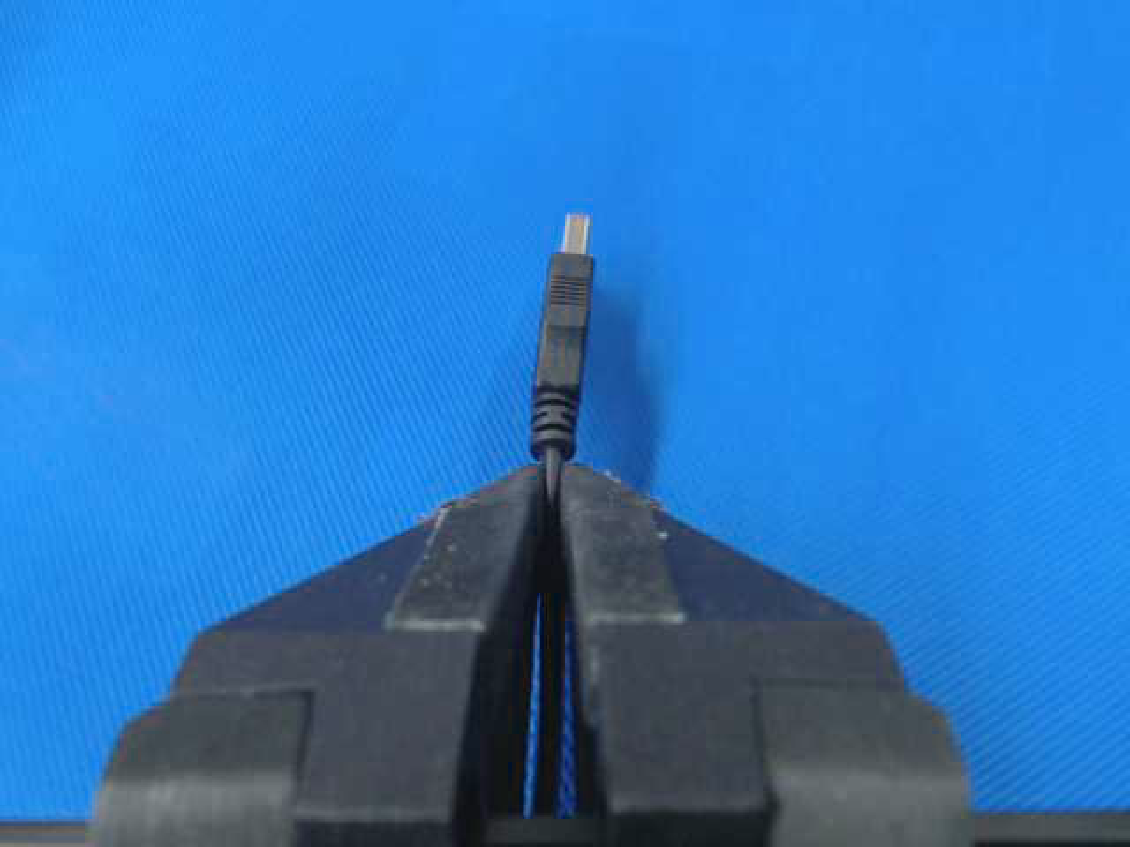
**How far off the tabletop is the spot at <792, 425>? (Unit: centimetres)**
approximately 0.0cm

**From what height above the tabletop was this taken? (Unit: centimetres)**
approximately 16.4cm

